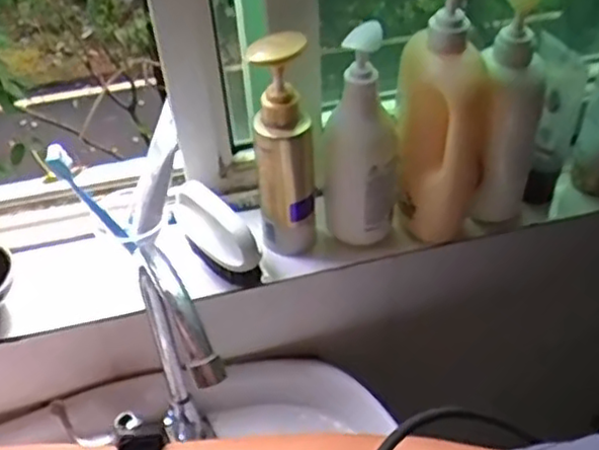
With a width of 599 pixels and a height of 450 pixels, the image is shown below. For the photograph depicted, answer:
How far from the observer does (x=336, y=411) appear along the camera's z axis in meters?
0.742

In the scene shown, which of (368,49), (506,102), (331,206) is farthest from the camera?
(331,206)

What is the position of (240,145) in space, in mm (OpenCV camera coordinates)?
(-64, -87, 763)

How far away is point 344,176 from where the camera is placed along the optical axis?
67.5cm

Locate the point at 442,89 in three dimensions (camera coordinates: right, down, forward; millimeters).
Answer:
(124, -117, 600)

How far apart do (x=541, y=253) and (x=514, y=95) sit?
1.539 feet

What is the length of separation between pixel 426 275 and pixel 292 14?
633 millimetres

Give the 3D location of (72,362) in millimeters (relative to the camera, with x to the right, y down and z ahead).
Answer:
(-233, 141, 724)

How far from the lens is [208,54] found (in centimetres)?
65.8

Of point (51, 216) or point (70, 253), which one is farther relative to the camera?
point (51, 216)

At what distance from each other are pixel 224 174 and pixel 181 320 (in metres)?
0.295

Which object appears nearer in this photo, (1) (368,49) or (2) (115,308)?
(1) (368,49)

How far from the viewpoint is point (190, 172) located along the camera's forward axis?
0.731m

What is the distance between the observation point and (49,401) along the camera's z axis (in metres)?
0.716

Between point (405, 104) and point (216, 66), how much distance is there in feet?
0.603

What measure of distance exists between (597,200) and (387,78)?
272 mm

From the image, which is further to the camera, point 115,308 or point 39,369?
point 39,369

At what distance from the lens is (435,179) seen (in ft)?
2.171

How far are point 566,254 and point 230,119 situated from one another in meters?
0.578

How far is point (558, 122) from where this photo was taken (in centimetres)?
69.9

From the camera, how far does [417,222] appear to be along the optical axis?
0.707 m

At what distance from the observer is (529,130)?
2.233 feet

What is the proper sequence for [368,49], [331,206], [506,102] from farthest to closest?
[331,206] > [506,102] > [368,49]
